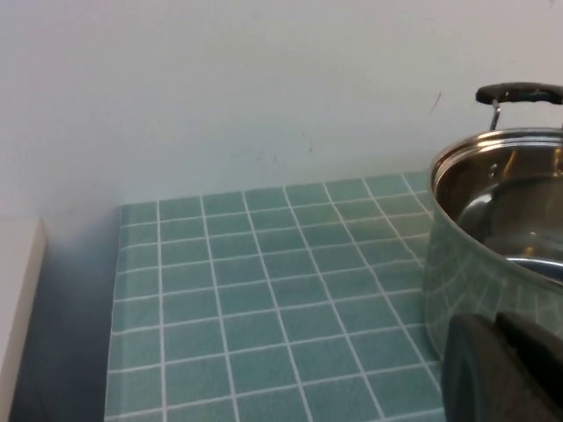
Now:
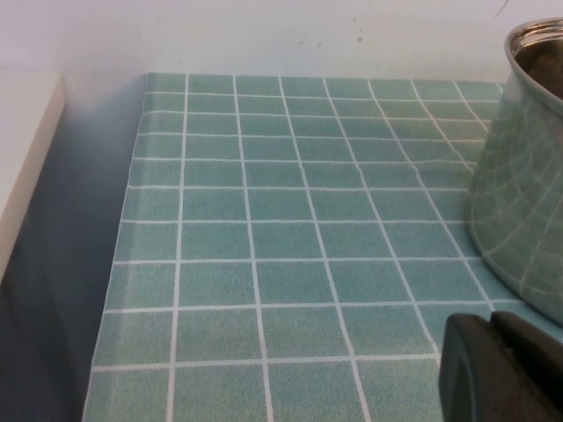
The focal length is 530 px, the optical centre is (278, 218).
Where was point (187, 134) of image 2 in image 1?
[162, 267]
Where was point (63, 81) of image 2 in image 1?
[43, 224]
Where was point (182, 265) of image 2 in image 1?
[168, 411]
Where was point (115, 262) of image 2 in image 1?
[106, 417]
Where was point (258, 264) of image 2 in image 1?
[238, 399]
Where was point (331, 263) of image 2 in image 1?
[305, 387]
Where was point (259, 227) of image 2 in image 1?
[236, 358]
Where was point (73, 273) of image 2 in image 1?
[68, 394]
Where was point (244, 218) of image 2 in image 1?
[221, 350]
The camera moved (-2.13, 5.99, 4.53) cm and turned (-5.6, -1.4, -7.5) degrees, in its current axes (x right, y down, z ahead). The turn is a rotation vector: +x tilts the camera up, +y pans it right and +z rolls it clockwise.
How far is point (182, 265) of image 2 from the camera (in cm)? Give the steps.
Same point in image 1: (168, 411)
Lens distortion: small
Corrected for the turn = (168, 411) rotated by (5.6, 1.4, 7.5) degrees = (164, 339)
Shift in y = 339 − 265 = 74 px
Pixels from centre = 339 − 218 = 121 px
Depth = (focal length × move down − pixels from centre × move ahead) / shift = (530 × 5.99 − 121 × 4.53) / 74 = (3174.7 − 548.13) / 74 = 2626.57 / 74 = 35.5 cm
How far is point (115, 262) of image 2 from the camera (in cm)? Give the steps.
Same point in image 1: (106, 417)
Lens distortion: small
Corrected for the turn = (106, 417) rotated by (5.6, 1.4, 7.5) degrees = (105, 337)
Shift in y = 337 − 262 = 75 px
Pixels from centre = 337 − 218 = 119 px
Depth = (focal length × move down − pixels from centre × move ahead) / shift = (530 × 5.99 − 119 × 4.53) / 75 = (3174.7 − 539.07) / 75 = 2635.63 / 75 = 35.1 cm
